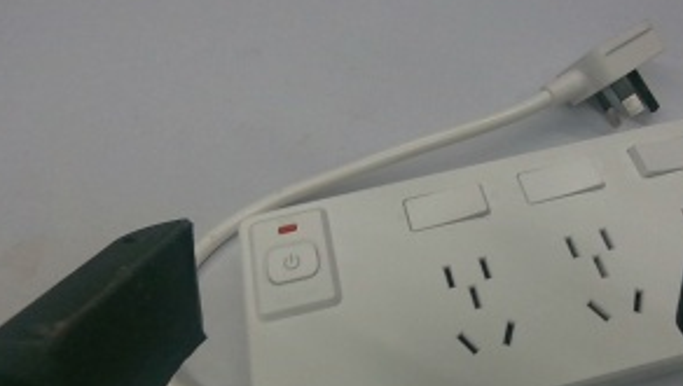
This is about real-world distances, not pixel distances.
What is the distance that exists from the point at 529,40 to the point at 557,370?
0.17m

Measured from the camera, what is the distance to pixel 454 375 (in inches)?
6.06

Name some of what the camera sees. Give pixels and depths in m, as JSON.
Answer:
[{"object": "white power strip", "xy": [548, 312], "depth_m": 0.159}, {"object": "power button", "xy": [293, 265], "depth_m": 0.179}, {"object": "plug", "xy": [618, 85], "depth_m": 0.208}]

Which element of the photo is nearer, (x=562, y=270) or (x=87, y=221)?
(x=562, y=270)

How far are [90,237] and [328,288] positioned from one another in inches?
4.75

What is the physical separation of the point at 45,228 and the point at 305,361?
0.479 ft

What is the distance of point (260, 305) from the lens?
174mm

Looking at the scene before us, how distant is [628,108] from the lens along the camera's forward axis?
0.678 feet

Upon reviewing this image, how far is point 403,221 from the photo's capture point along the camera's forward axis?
184 millimetres

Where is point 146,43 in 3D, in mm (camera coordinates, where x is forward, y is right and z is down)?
(296, -108, -83)

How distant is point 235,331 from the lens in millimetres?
198

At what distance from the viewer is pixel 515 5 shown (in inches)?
10.65

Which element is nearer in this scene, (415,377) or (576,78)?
(415,377)

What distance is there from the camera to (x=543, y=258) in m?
0.17

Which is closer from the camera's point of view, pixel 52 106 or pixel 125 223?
pixel 125 223

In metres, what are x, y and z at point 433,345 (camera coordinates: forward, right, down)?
(0.160, 0.030, 0.049)

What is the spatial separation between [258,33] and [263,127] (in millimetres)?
67

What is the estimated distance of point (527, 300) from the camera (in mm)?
162
